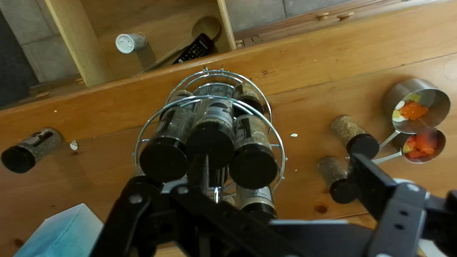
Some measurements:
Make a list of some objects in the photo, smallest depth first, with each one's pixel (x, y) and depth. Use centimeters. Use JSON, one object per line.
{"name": "spice jar", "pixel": [211, 135], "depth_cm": 22.2}
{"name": "spice jar", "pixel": [164, 159], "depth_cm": 22.8}
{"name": "spice jar", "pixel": [254, 165], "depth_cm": 23.3}
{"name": "spice jar", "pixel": [257, 203], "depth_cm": 27.1}
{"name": "spice jar", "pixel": [245, 92], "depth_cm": 36.0}
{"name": "spice jar", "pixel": [355, 139], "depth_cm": 39.1}
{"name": "spice jar", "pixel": [20, 157], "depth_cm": 40.7}
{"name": "metal measuring cup", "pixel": [438, 102], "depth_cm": 42.7}
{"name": "spice jar", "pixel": [335, 176], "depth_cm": 44.5}
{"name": "metal measuring cup", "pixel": [400, 141], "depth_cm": 46.4}
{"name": "blue tissue box", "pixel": [74, 231], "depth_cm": 50.2}
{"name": "white small container", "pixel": [126, 43], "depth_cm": 56.7}
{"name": "black remote control", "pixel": [202, 45], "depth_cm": 62.2}
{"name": "wooden spoon", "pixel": [210, 26], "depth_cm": 62.4}

